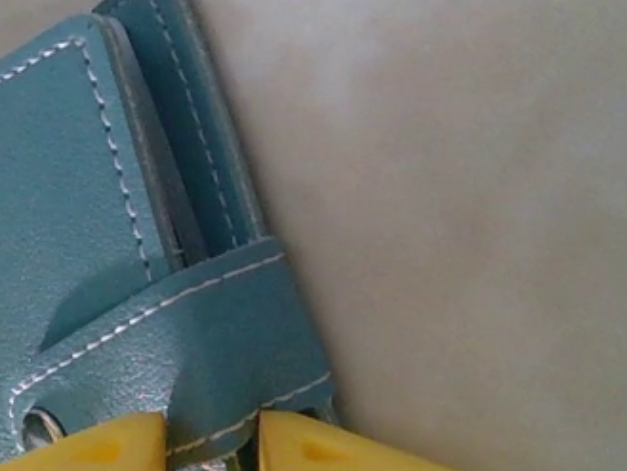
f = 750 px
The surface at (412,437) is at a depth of 0.097 m.
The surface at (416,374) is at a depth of 0.095 m.
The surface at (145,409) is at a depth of 0.093 m.
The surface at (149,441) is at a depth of 0.081 m.
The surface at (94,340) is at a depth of 0.094 m.
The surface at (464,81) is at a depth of 0.084 m.
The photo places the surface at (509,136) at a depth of 0.083 m.
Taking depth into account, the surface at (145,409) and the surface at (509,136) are 0.053 m apart.
